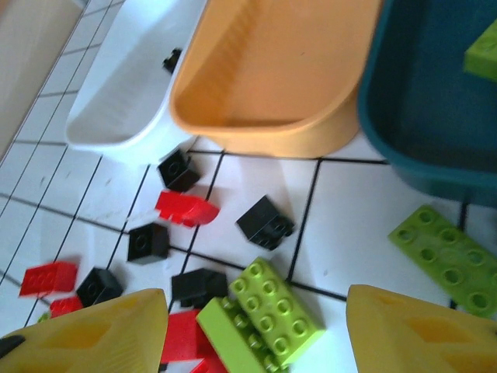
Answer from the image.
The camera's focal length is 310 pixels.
Horizontal direction for moving the lime-green brick at (237, 342) to the green brick at (451, 258)? (left/right)
Answer in JSON.
Answer: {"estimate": "right"}
The small black cube at (262, 224) is where the green brick at (451, 258) has to end up. Which way does it move, left or right? Answer in JSON.
Answer: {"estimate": "left"}
To get the green brick at (451, 258) onto the lime-green brick at (237, 342), is the required image direction down or up? Answer in JSON.
Answer: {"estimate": "down"}
Ignoring horizontal offset, is the lime-green brick at (237, 342) down or up from the small black cube at (262, 224) in the frame? Answer in JSON.
Answer: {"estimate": "down"}
